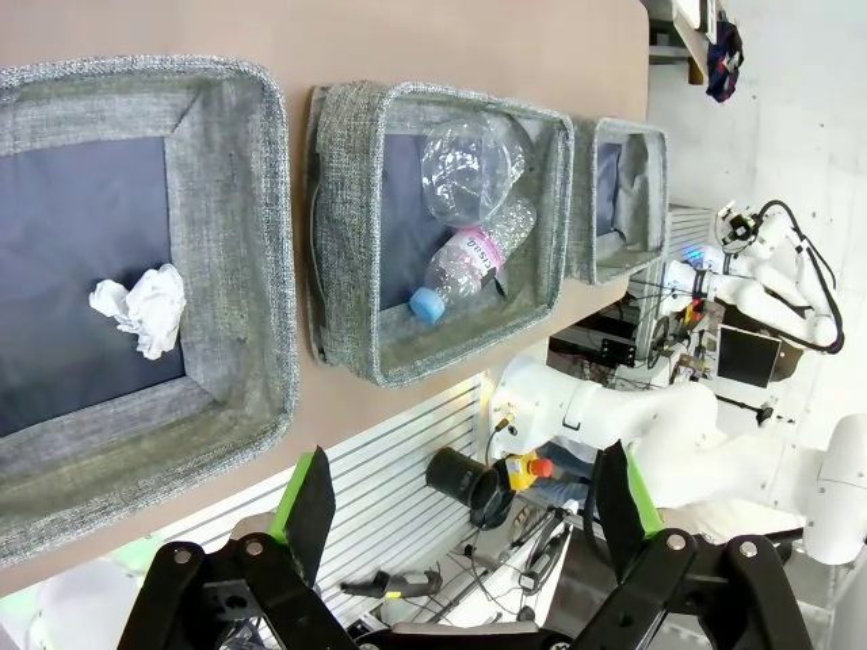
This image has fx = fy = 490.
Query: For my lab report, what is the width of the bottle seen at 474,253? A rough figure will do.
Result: 5 cm
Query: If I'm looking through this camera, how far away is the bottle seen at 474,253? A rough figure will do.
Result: 45 cm
